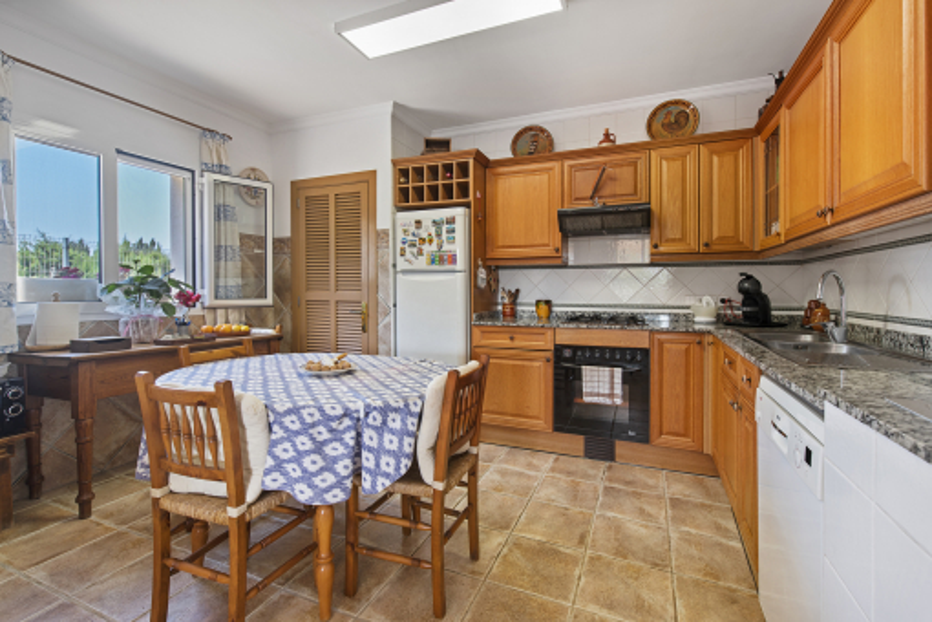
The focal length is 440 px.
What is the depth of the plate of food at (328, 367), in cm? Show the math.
Opposite edges: (305, 372), (351, 362)
Real size ≈ 20.5 cm
Apparent size = √((351 - 305)² + (372 - 362)²) = 47 px
Depth = focal length × real size / apparent size = 440 × 20.5 / 47 = 191.9 cm
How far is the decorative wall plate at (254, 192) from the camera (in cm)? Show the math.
Opposite edges: (253, 166), (253, 206)
Real size ≈ 33.8 cm
Apparent size = 206 - 166 = 40 px
Depth = focal length × real size / apparent size = 440 × 33.8 / 40 = 371.8 cm
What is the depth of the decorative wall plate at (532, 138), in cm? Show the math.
Opposite edges: (511, 141), (553, 141)
Real size ≈ 36.3 cm
Apparent size = 553 - 511 = 42 px
Depth = focal length × real size / apparent size = 440 × 36.3 / 42 = 380.3 cm
